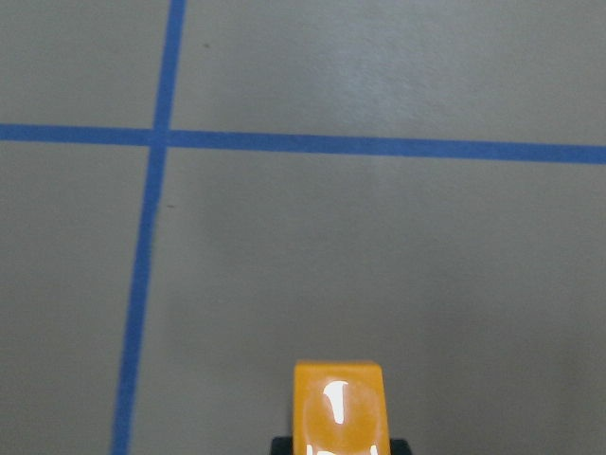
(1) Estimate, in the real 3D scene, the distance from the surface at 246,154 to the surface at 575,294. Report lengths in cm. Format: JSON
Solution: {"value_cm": 17.5}
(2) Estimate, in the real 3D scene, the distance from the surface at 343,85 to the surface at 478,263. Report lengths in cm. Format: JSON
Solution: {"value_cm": 11.5}
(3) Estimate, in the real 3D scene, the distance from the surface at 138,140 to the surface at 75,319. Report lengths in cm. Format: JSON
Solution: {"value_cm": 9.7}
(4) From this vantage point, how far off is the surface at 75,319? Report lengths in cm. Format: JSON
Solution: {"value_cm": 21.6}
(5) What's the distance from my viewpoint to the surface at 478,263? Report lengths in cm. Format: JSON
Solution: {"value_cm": 21.3}
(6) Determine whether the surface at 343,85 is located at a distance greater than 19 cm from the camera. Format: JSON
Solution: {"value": true}
